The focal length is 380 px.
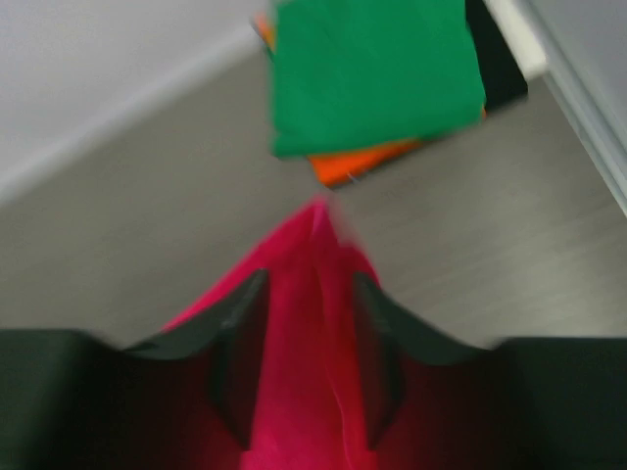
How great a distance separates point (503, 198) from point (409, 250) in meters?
0.129

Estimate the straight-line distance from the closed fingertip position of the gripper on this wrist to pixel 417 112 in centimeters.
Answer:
32.4

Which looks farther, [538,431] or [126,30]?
[126,30]

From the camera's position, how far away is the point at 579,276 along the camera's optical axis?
0.426 metres

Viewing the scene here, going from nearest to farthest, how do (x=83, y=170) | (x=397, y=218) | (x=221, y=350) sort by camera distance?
(x=221, y=350) < (x=397, y=218) < (x=83, y=170)

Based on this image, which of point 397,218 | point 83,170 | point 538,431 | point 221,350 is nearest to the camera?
point 538,431

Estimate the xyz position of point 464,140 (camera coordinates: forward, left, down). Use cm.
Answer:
(49.7, -19.5, -12.2)

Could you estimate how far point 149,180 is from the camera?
0.660m

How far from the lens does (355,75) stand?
0.451 metres

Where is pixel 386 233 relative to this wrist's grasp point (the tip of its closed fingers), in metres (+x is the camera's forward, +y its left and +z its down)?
(0.358, -0.097, -0.019)

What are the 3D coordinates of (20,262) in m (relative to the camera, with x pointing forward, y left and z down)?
(0.727, 0.565, 0.054)

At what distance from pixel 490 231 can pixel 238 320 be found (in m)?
0.440

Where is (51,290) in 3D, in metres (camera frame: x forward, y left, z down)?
(0.687, 0.477, 0.101)

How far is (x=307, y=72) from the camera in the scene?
0.471 m

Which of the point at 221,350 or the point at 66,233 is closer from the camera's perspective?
the point at 221,350

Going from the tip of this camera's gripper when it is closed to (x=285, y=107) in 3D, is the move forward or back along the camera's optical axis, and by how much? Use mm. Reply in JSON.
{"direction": "forward", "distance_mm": 315}

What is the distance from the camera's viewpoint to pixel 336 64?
465 mm

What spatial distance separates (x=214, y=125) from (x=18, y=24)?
0.894ft

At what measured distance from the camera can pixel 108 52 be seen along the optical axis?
0.496 m

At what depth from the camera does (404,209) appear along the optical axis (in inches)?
19.92

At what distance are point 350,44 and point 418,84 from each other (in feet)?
0.358

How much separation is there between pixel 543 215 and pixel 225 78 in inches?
19.89

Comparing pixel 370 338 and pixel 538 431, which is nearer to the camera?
pixel 538 431

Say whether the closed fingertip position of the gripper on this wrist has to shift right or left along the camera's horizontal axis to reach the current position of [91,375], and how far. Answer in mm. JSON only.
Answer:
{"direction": "left", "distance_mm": 20}

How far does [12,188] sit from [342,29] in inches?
24.44

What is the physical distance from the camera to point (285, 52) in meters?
0.482

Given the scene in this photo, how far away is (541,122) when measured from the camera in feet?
1.552
